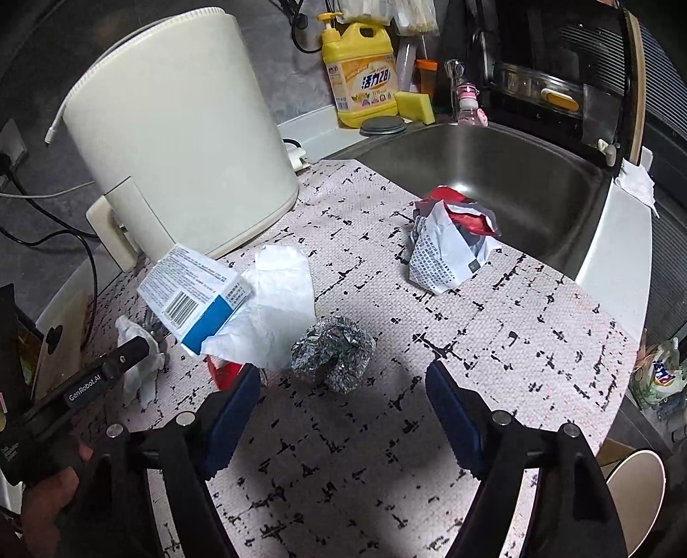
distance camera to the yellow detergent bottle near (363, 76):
388 millimetres
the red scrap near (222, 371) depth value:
170 millimetres
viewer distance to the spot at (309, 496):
117 millimetres
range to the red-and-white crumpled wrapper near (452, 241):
158 millimetres
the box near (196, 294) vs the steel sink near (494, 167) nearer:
the box
